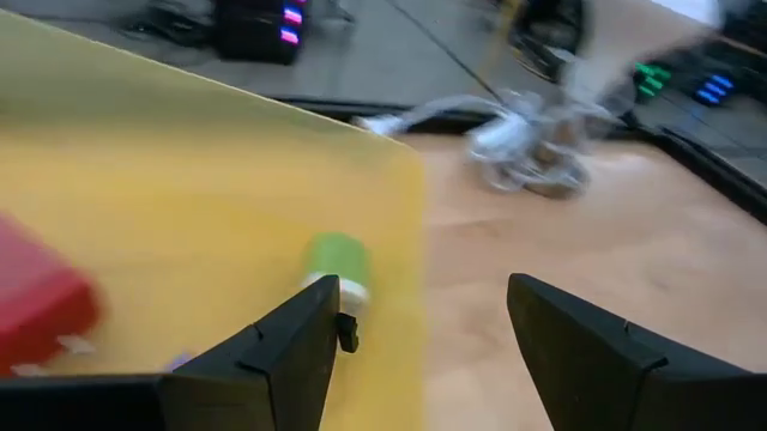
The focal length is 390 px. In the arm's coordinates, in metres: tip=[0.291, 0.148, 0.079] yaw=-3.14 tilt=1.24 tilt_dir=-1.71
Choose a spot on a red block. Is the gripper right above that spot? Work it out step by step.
Red block: pixel (49, 309)
Going straight down, the gripper lands at: (337, 407)
Error right in the image ≈ -0.105 m
Error up in the image ≈ 0.006 m
Image right, in the arm's axes = (cos(yaw), sin(yaw)) = (cos(-3.14), sin(-3.14)) = (-1.000, -0.002)
Image up, in the arm's axes = (-sin(yaw), cos(yaw)) = (0.002, -1.000)
Move = error right · image right + error up · image up = -0.105 · (-1.000, -0.002) + 0.006 · (0.002, -1.000) = (0.105, -0.006) m
Goal = tip + move = (0.291, 0.148) + (0.105, -0.006) = (0.396, 0.142) m
Length of the move = √(0.105² + (-0.006)²) = 0.105 m
Lined up (within 0.02 m)? 0.105 ≥ 0.02, so no
